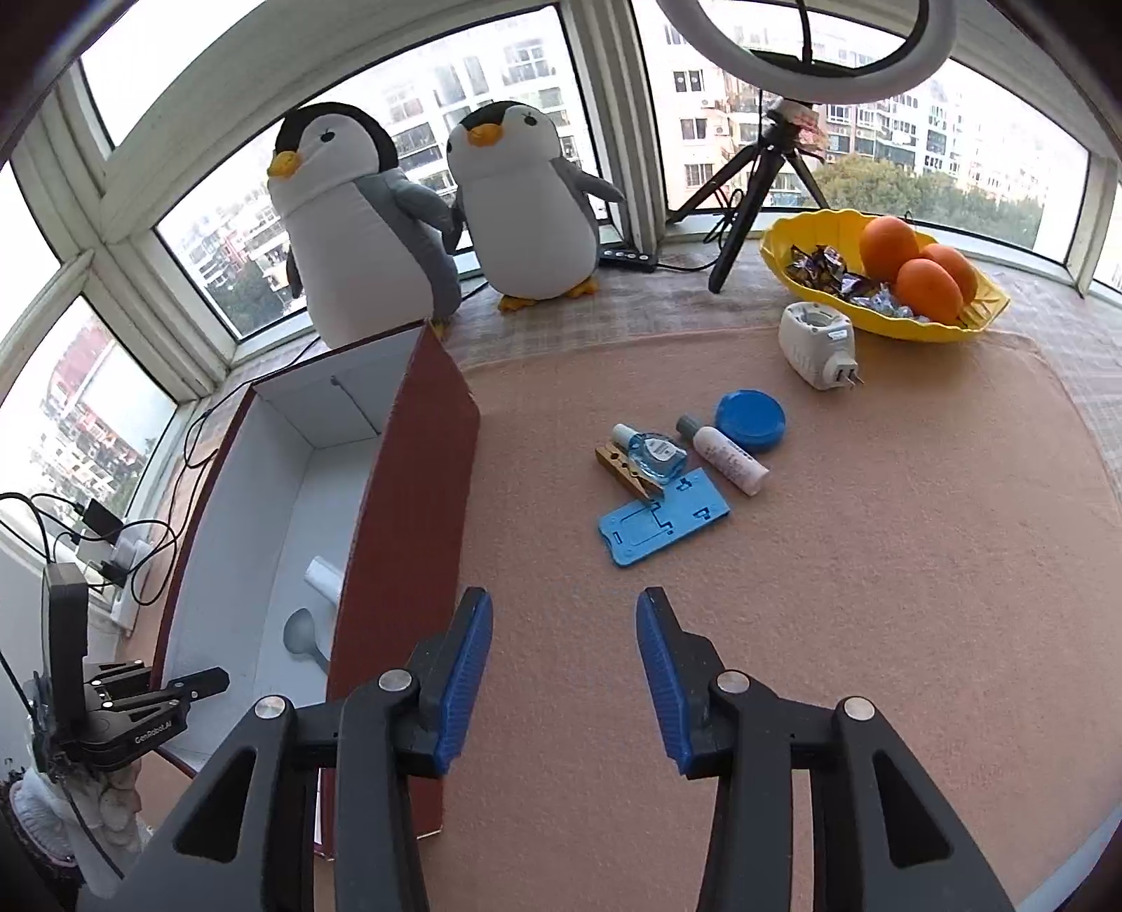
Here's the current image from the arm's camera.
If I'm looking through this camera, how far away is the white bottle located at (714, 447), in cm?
26.5cm
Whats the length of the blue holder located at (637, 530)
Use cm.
7.7cm
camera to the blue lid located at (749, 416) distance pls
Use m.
0.277m
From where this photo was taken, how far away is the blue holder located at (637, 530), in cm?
26.2cm
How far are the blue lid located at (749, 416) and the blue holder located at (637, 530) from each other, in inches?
4.5in
